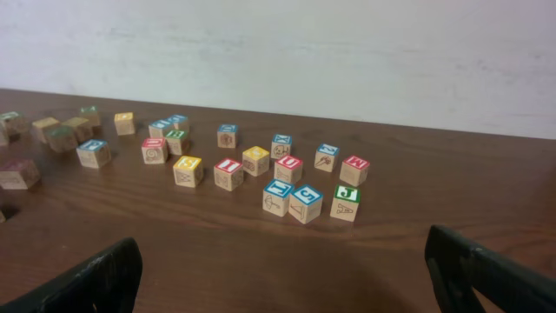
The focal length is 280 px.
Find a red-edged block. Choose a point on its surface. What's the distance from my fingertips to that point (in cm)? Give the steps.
Where the fingertips would meet: pixel (274, 259), depth ≈ 9.5 cm
Red-edged block: pixel (288, 166), depth ≈ 39.1 cm
Forward = object depth - fingertip depth = 39.1 - 9.5 = 29.6 cm
Right of the fingertips ≈ 1.9 cm
Down from the fingertips ≈ -1.9 cm
Straight-line distance = √(forward² + right² + down²) = √(29.6² + 1.9² + (-1.9)²) = 29.7 cm
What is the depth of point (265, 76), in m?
0.591
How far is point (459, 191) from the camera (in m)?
0.413
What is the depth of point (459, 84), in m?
0.552
